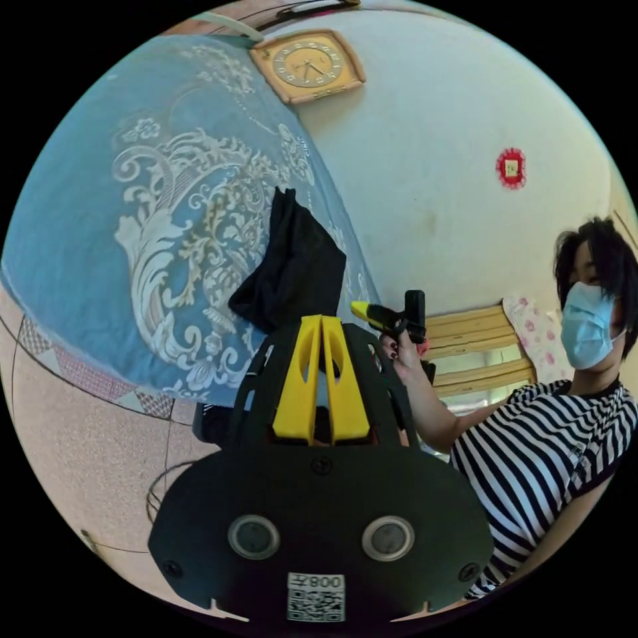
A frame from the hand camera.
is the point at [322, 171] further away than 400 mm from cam Yes.
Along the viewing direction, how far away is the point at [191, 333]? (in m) 0.148 m, roughly.
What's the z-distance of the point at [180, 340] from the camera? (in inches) Around 5.4 in.
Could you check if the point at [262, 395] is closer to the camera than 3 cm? No.
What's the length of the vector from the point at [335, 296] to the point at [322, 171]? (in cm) I'd say 61.1 cm.
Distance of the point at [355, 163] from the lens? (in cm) Around 69.8 cm.
